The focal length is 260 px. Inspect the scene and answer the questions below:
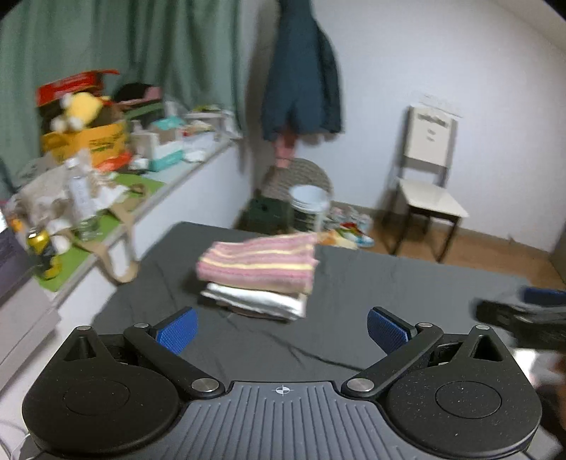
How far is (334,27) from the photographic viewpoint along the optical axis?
4.069 ft

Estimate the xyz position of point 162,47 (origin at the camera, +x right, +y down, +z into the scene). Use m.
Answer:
(-0.663, -1.081, 1.044)

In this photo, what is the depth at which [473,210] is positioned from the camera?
1709 millimetres

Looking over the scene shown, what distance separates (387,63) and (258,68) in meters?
0.840

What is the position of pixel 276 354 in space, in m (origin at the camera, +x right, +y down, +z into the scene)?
(-0.014, 0.234, 0.534)

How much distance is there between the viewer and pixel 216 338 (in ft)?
1.851

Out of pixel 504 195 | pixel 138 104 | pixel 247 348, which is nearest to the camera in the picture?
pixel 247 348

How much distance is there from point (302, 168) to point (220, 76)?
91.1cm

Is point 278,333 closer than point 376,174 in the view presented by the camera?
Yes

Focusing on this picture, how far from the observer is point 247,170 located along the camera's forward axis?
1.744 m

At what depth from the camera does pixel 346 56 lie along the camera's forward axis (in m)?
1.346

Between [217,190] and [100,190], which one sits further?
[217,190]

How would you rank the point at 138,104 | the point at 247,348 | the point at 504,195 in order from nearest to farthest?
1. the point at 247,348
2. the point at 138,104
3. the point at 504,195

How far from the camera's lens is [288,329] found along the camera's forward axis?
0.584 metres

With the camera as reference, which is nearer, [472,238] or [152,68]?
[152,68]

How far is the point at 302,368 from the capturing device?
1.669 feet

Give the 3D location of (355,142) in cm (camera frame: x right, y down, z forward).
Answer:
(50.0, -70.3, 168.9)

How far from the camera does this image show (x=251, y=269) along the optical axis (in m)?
0.591

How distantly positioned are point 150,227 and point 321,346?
0.634 m

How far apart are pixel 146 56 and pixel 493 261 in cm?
280.2

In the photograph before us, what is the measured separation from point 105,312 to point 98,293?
55 mm

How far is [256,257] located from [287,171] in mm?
1367

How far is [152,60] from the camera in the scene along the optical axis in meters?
1.077
